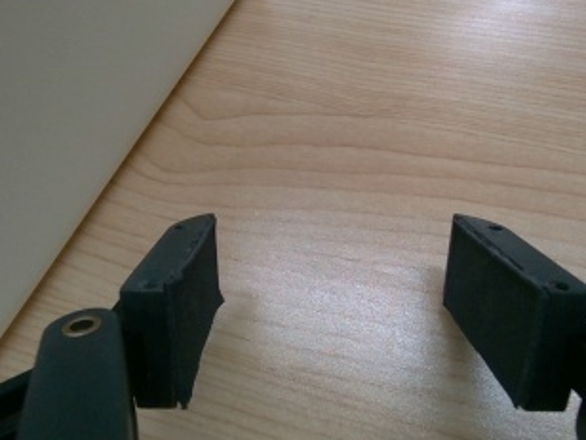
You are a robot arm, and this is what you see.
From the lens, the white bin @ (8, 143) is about 3.5 inches away.
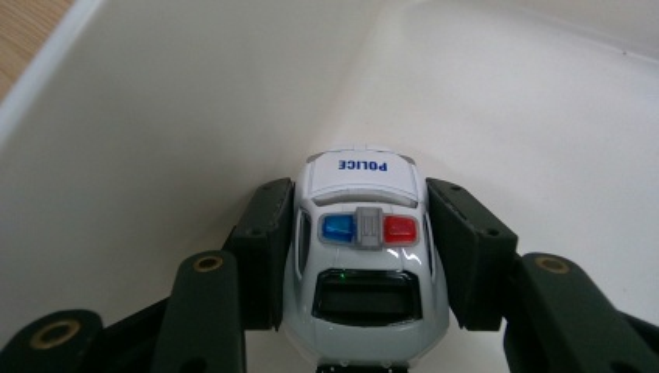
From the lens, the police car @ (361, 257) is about 3.1 inches away.
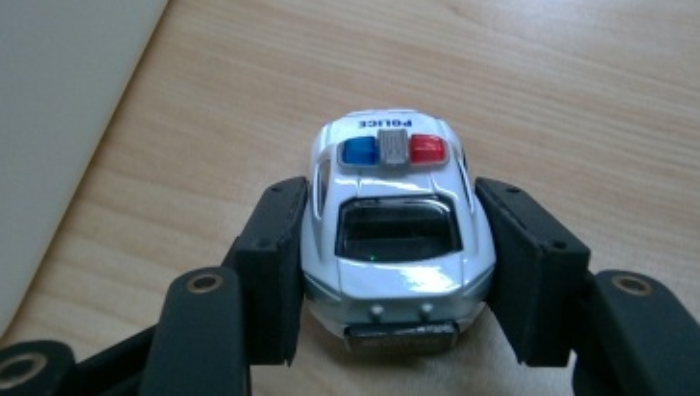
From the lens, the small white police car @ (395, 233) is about 3.1 inches away.
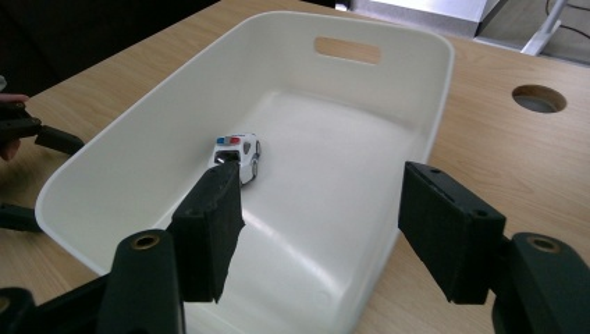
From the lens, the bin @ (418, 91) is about 11.2 inches away.
